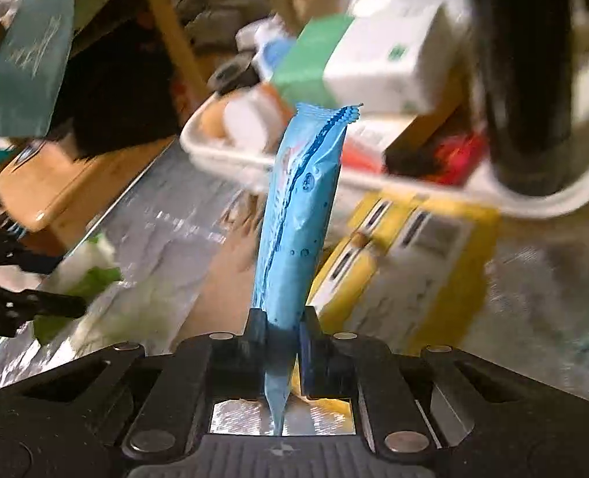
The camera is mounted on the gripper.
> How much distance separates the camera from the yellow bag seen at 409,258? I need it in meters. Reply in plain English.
Relative to the camera, the yellow bag seen at 409,258 sits at a depth of 0.230 meters.
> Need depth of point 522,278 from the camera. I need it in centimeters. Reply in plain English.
The range from the camera to point 522,278 is 23.8 centimeters.
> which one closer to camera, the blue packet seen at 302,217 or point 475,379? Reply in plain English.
Looking at the blue packet seen at 302,217 and point 475,379, the camera sits closer to point 475,379.
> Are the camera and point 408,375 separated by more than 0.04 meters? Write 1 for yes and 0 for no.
1
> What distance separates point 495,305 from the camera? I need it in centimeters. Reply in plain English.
In camera coordinates, point 495,305 has a depth of 23.6 centimeters.
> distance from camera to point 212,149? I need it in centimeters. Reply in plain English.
The estimated depth of point 212,149 from the camera is 43.4 centimeters.
